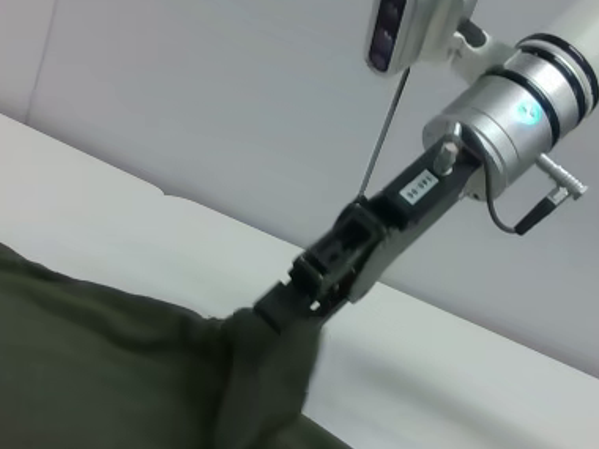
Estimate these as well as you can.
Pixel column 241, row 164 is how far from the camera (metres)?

Roughly 0.927 metres.

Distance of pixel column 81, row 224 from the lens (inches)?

Roughly 30.0 inches.

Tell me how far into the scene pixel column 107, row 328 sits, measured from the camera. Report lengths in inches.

Roughly 22.8 inches.

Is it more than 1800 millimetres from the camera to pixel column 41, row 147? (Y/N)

N.

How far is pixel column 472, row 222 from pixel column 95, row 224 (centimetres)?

Roughly 33.1 centimetres.

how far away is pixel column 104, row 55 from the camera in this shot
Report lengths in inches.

Roughly 37.7 inches.

